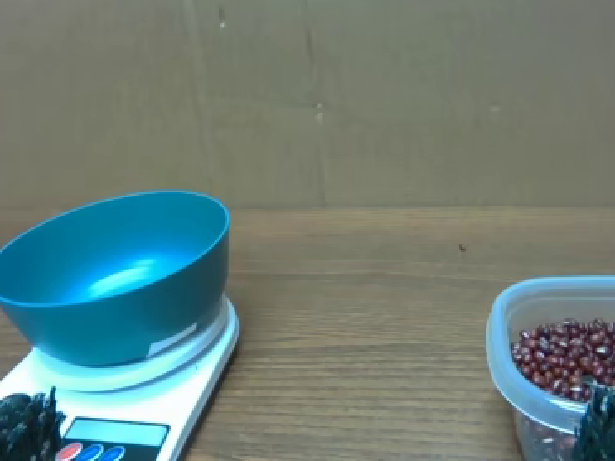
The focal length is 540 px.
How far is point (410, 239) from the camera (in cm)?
55.6
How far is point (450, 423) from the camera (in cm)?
33.0
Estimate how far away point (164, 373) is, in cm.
35.2
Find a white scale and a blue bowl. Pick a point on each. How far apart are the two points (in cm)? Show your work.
White scale: pixel (135, 403), depth ≈ 34.1 cm
Blue bowl: pixel (105, 279), depth ≈ 44.1 cm
Offset across the image ≈ 9.1 cm
Depth offset = 44.1 − 34.1 = 10.0 cm
Straight-line distance = √(offset across the image² + depth offset²) = √(9.1² + 10.0²) = 13.5 cm
